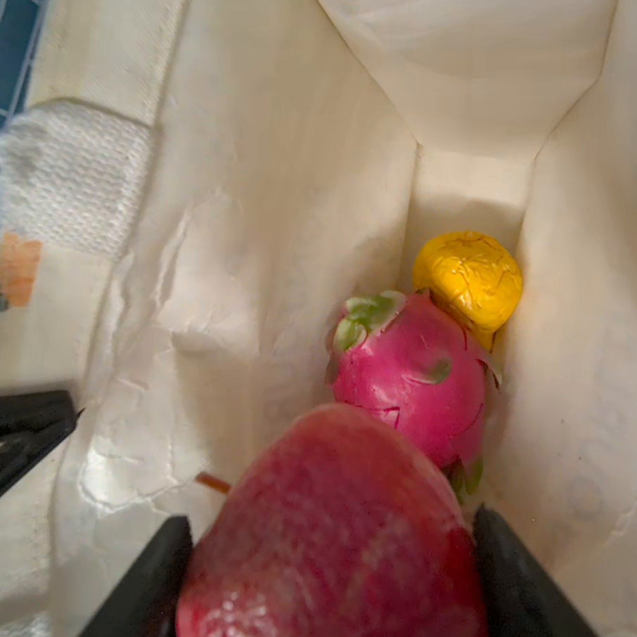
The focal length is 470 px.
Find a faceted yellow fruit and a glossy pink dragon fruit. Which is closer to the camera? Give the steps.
Faceted yellow fruit: pixel (468, 278), depth: about 23.9 cm
Glossy pink dragon fruit: pixel (414, 382), depth: about 21.6 cm
Depths: 21.6 < 23.9
Closer: glossy pink dragon fruit
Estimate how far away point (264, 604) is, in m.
0.07
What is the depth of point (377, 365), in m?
0.22
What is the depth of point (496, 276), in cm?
24.3
